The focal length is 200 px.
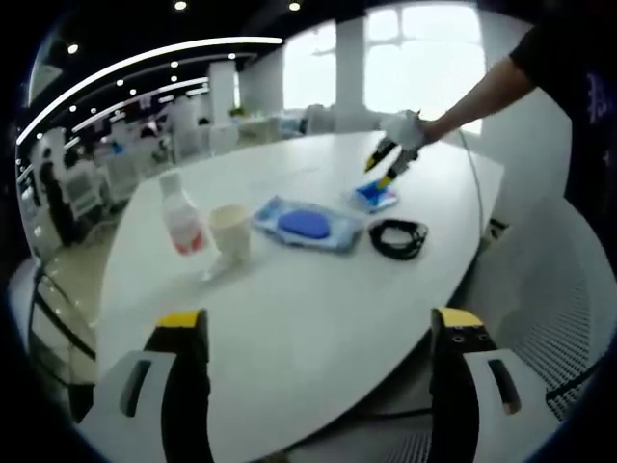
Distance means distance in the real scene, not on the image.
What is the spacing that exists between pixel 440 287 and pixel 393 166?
273 mm

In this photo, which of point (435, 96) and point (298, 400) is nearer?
point (298, 400)

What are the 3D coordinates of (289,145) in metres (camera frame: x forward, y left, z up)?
(1.081, 0.151, 0.458)

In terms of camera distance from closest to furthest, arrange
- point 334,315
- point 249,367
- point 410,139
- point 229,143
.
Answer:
point 249,367, point 334,315, point 410,139, point 229,143

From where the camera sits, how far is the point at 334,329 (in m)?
0.229

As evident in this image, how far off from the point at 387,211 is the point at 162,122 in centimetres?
311.6

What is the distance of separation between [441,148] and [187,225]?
5.359 ft

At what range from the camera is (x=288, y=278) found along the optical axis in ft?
0.988

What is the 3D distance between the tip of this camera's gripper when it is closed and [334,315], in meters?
0.140

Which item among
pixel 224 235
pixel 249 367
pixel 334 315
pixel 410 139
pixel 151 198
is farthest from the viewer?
pixel 151 198

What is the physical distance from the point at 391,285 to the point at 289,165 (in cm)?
62.1

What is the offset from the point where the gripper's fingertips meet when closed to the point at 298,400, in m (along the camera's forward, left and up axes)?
(0.028, 0.016, -0.127)

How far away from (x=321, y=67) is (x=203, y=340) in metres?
4.146

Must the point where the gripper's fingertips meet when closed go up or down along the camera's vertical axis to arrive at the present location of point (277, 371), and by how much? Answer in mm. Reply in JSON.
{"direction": "down", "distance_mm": 109}

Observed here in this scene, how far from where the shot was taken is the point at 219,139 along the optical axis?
2.674m

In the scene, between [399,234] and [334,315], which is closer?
[334,315]

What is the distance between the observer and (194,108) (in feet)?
6.335

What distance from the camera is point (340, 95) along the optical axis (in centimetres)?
284.6

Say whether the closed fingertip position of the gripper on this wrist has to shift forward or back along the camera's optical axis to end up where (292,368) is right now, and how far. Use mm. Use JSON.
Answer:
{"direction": "forward", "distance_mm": 61}

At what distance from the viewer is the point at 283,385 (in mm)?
167

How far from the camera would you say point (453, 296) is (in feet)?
0.833

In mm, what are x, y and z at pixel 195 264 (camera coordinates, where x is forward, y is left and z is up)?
(317, 218, -68)

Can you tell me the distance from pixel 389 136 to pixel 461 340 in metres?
0.374

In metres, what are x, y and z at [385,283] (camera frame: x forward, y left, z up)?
(0.289, -0.103, -0.085)

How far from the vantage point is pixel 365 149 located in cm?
100.3

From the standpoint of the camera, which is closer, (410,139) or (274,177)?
(410,139)

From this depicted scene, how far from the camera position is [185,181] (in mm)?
674
